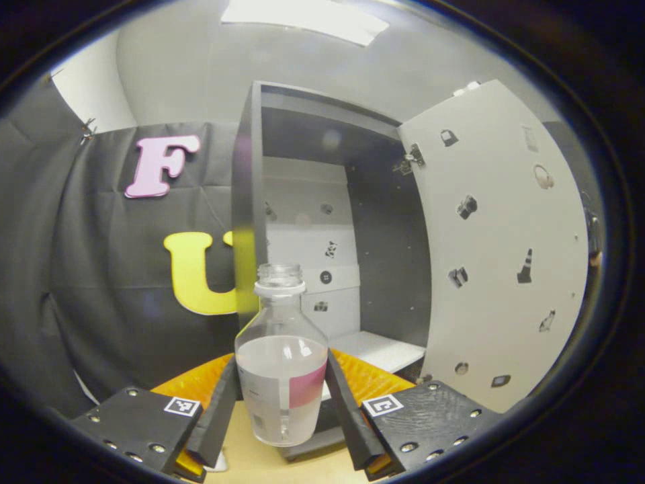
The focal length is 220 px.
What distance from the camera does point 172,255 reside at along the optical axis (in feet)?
1.861

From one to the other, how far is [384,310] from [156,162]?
3.331 feet

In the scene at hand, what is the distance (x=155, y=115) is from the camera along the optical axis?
139.0 cm

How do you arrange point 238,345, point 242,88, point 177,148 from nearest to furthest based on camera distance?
point 238,345 → point 177,148 → point 242,88

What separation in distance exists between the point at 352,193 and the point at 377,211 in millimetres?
145

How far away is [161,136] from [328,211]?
827mm

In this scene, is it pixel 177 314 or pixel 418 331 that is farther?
pixel 177 314

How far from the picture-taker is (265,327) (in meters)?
0.114

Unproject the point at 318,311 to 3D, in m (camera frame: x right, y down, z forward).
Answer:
(-0.007, 0.227, 0.590)

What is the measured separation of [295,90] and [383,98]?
1.475 m

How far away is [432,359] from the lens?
0.380m

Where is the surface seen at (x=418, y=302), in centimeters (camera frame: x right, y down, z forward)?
(23.7, 15.9, 46.4)

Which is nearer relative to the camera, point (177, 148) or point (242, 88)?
point (177, 148)

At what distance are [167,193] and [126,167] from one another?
26.6 cm

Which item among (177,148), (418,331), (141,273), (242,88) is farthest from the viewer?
(242,88)

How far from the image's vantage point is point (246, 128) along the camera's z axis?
31.1 cm

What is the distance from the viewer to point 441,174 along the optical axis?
0.388 meters

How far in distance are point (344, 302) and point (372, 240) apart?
0.230 m

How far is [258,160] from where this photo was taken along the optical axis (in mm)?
260

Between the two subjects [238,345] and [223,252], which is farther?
[223,252]

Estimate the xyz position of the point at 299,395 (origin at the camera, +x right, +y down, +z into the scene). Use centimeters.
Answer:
(-0.8, 10.9, 10.2)

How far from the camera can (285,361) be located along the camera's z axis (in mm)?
102

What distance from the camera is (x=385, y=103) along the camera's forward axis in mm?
1342
